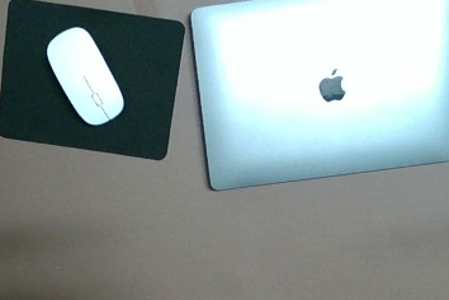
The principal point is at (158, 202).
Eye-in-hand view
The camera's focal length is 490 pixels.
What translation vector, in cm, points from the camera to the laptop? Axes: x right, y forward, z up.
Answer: 20.6, 56.6, 13.9
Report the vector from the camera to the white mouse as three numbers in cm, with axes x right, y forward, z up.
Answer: -8.5, 55.4, 14.6
